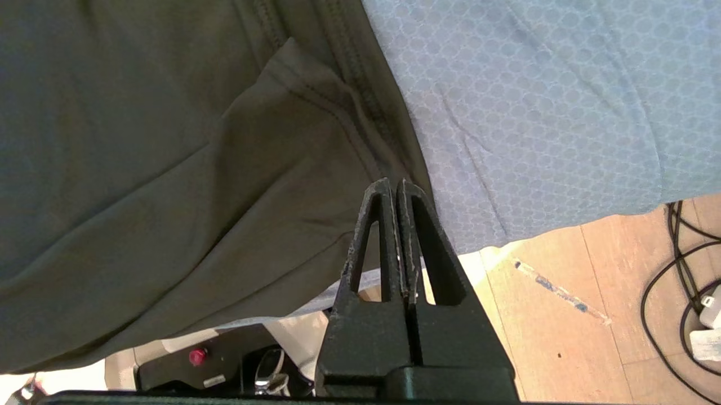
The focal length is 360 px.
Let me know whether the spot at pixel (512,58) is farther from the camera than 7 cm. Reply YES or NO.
YES
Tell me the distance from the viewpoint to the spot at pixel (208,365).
61.1 cm
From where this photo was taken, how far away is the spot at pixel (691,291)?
68.8 cm
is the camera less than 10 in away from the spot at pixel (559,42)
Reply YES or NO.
YES
